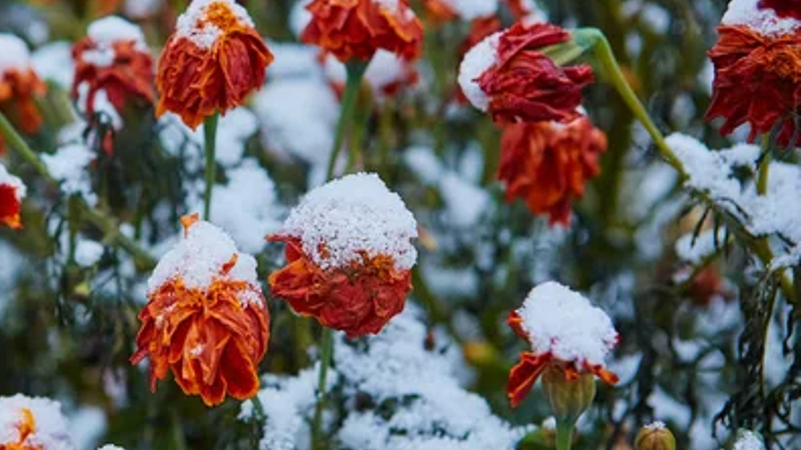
From this vantage point, how far off is the red marigold flower seen at <205, 317>?
around 570 mm
From the camera, how far is the point at <90, 67>?
around 675 mm
Please tell me the depth of the point at <313, 100> as seen from the camera.
around 826 mm
Can you see whether the point at <193, 102> or the point at <301, 116> is farther from the camera?
the point at <301, 116>
Please determine how far apart the red marigold flower seen at <205, 317> and the point at <193, 102> are.
around 82 mm
